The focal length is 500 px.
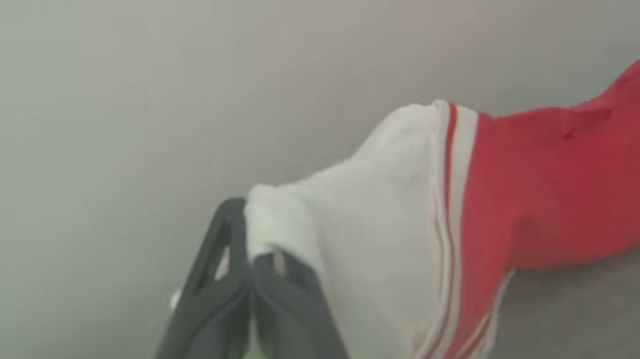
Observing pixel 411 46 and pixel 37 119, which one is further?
pixel 411 46

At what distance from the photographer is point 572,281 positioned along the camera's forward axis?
0.244 meters

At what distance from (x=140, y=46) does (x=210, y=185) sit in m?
0.121

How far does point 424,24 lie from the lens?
1.233ft

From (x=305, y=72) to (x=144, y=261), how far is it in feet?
0.680

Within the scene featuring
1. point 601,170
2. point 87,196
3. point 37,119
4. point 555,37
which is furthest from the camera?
point 555,37

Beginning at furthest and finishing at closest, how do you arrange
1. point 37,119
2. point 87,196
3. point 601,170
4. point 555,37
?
point 555,37 > point 87,196 > point 37,119 > point 601,170

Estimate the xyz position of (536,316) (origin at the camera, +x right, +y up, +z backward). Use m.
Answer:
(0.097, -0.062, -0.233)

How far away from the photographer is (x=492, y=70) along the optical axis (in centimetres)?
41.6

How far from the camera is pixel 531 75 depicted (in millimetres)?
431

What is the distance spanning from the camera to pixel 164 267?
422 mm

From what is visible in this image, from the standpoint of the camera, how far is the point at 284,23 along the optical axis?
1.125 feet

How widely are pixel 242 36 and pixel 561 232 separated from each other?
22.8 centimetres

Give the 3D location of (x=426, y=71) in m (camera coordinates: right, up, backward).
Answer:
(0.082, 0.085, -0.398)

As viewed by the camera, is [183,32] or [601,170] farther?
[183,32]

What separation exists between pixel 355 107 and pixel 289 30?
84 millimetres

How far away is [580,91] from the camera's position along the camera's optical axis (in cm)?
45.7

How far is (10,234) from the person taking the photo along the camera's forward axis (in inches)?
14.36

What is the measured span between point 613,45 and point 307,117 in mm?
272

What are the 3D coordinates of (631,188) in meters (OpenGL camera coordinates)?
(0.137, -0.004, -0.230)

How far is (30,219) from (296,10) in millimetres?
251

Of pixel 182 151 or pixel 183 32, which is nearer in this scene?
pixel 183 32

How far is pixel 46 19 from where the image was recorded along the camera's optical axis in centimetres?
29.5
